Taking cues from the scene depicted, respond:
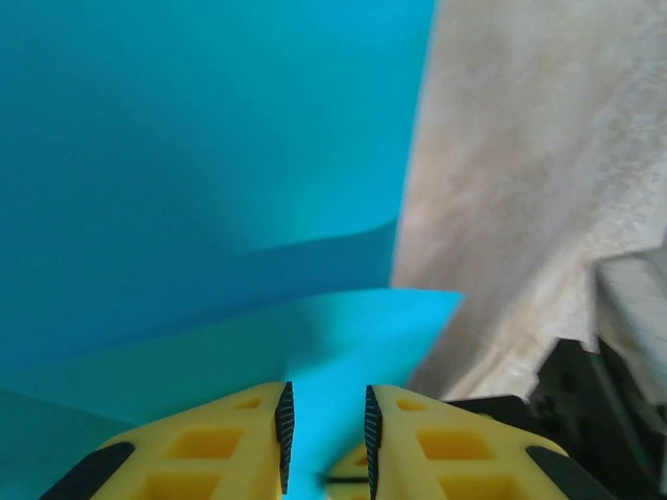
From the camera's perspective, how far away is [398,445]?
0.211 ft

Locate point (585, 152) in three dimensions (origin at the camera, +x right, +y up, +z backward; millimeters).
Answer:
(132, 52, -207)

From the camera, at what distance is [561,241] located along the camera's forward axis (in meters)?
0.23

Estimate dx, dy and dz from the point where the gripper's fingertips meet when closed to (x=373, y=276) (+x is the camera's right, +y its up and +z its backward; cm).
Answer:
(1.3, 2.7, -2.9)

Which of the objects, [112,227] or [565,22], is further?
[565,22]

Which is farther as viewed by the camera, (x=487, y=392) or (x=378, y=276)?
(x=487, y=392)

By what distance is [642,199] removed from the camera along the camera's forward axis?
1.084 feet

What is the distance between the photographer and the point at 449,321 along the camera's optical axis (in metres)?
0.17

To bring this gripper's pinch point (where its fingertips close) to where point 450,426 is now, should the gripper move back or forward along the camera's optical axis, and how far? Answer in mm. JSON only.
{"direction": "back", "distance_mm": 23}

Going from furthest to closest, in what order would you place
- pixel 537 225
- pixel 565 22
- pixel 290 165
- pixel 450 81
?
pixel 537 225 → pixel 565 22 → pixel 450 81 → pixel 290 165

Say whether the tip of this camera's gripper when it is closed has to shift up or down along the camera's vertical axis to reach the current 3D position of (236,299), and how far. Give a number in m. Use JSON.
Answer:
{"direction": "up", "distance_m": 0.026}

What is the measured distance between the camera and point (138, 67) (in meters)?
0.06

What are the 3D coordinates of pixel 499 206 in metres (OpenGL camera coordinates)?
(0.069, 0.019, -0.163)

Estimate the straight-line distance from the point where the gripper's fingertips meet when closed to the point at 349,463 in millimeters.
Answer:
54

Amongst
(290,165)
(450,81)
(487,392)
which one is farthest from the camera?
(487,392)

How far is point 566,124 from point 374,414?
0.17 metres

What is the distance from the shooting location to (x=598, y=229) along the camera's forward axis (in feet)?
0.89

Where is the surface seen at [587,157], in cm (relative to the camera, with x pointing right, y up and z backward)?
(13.6, 5.0, -21.3)

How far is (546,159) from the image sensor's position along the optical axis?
0.587ft

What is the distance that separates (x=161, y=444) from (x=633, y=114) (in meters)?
0.29

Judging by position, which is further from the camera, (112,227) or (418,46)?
(418,46)

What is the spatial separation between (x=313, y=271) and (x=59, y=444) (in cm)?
6.1

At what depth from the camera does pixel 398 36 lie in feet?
0.32

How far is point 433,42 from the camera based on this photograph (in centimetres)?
10.7

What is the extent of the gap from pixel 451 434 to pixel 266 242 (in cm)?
5.3

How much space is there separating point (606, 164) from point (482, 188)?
0.466 ft

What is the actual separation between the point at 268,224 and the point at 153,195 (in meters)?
0.03
